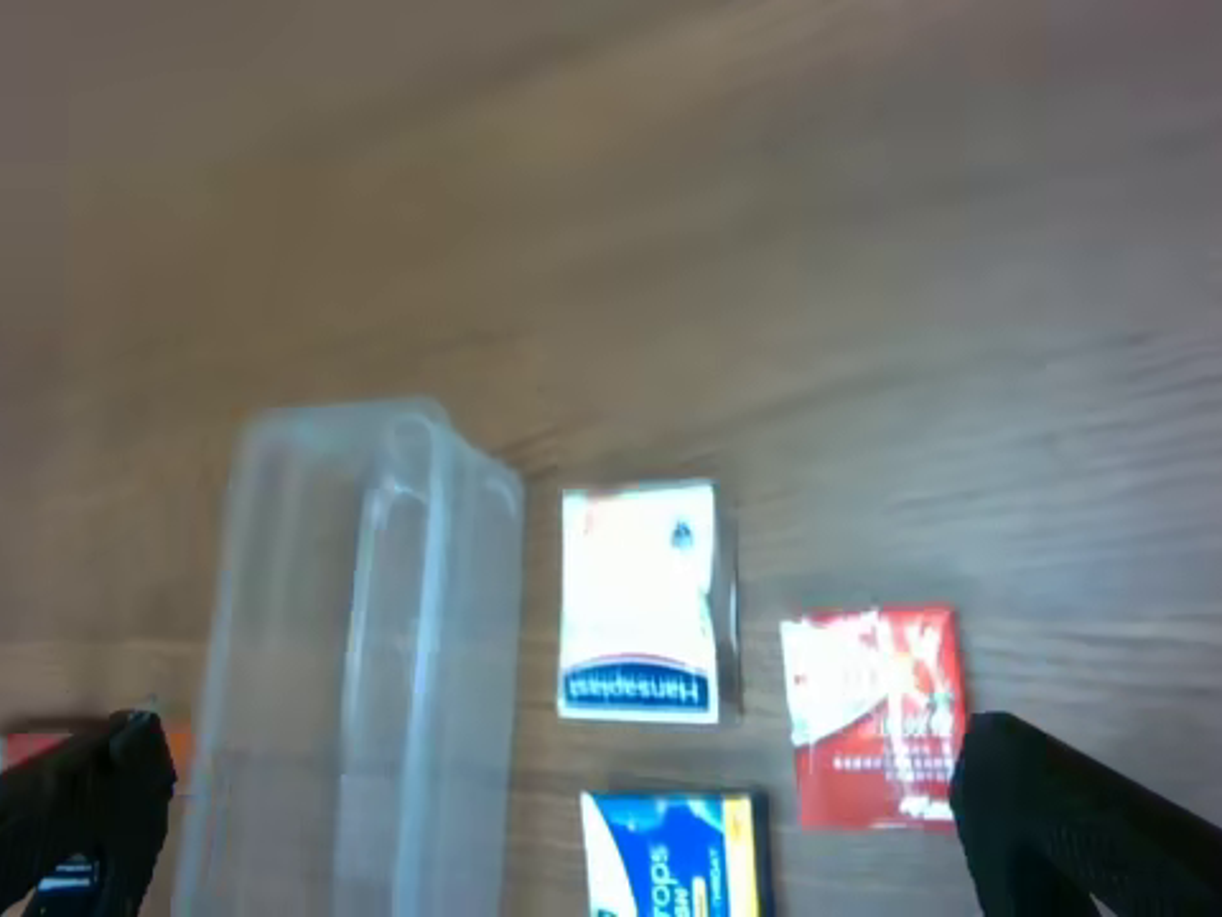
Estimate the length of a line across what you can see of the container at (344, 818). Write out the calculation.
True size ≈ 16.3 cm
Edges: (209, 650), (514, 673)
Apparent size = √((514 - 209)² + (673 - 650)²) = 306 px
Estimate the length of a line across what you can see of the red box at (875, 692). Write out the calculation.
True size ≈ 8.7 cm
Edges: (869, 611), (887, 826)
Apparent size = √((887 - 869)² + (826 - 611)²) = 216 px
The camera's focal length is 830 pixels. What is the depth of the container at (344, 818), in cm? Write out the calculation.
Distance from the camera = focal length · true size / apparent size = 830 · 16.3 / 306 = 44.2 cm
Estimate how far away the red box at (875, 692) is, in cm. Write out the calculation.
Distance from the camera = focal length · true size / apparent size = 830 · 8.7 / 216 = 33.4 cm
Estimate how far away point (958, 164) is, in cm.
41.1
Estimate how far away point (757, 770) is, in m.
0.388
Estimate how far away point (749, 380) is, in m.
0.436
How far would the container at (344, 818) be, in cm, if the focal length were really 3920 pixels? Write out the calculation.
Distance from the camera = focal length · true size / apparent size = 3920 · 16.3 / 306 = 208.8 cm
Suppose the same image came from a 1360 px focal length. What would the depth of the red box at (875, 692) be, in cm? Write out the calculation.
Distance from the camera = focal length · true size / apparent size = 1360 · 8.7 / 216 = 54.8 cm
